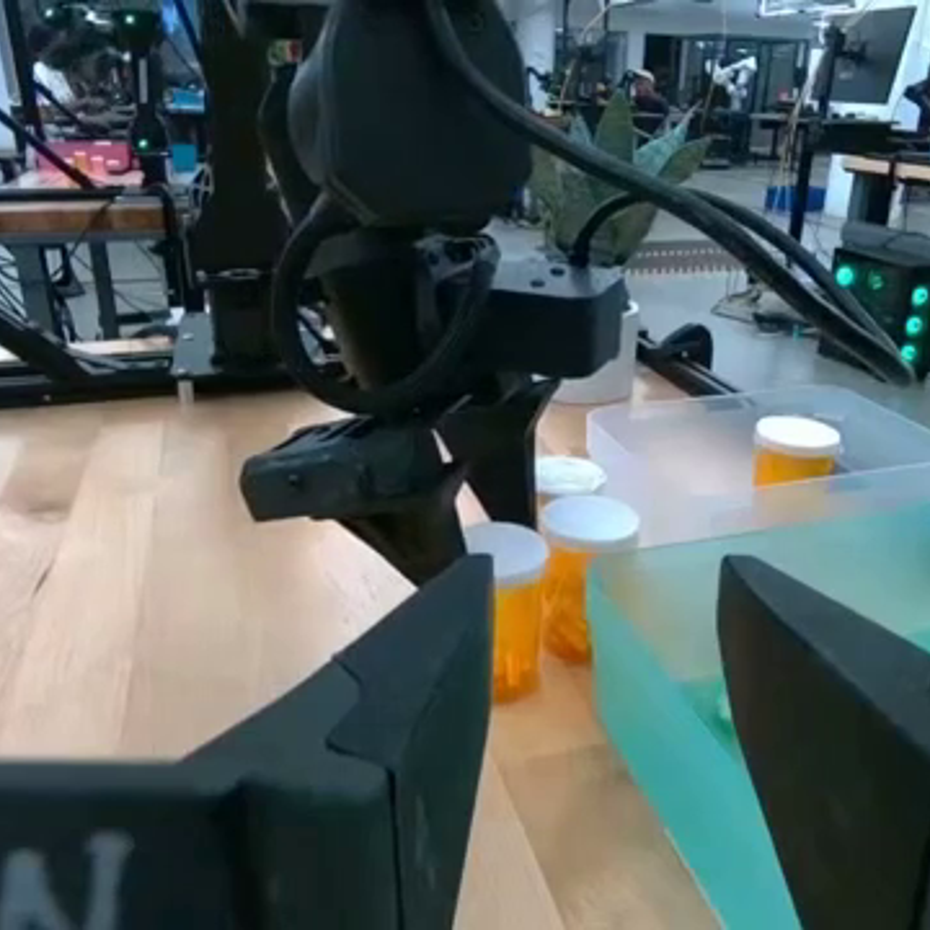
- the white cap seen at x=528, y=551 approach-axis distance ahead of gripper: 220 mm.
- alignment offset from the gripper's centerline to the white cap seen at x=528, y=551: Left 10 mm, down 102 mm.
